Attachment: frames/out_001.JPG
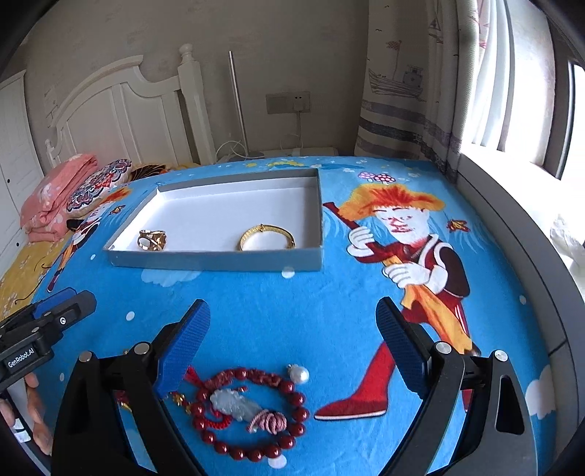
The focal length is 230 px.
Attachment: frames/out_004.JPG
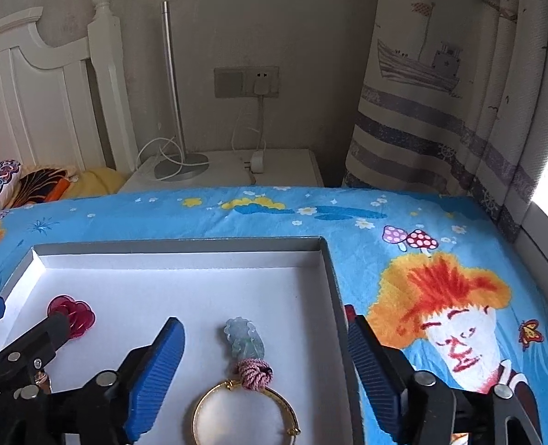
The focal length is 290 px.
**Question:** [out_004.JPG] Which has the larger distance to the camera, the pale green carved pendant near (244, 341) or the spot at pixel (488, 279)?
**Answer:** spot at pixel (488, 279)

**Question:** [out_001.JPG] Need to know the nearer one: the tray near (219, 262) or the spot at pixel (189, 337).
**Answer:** spot at pixel (189, 337)

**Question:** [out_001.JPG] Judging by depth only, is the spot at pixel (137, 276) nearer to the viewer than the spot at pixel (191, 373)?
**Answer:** No.

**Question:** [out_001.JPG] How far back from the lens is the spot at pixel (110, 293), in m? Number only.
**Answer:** 0.215

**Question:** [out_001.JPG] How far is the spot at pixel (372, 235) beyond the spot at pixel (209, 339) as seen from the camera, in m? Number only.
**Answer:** 0.078

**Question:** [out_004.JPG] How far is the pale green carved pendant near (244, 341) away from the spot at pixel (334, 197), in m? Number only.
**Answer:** 0.214

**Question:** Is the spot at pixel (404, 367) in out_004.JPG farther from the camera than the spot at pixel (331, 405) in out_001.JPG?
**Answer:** No.

